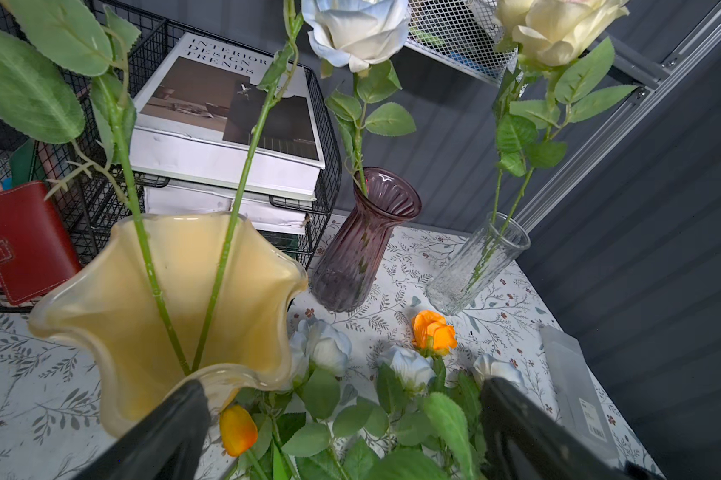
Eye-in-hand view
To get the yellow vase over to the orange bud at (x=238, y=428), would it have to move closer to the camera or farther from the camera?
farther

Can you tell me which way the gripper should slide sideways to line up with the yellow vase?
left

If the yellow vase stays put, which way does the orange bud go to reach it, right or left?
left

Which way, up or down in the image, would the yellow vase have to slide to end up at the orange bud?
down

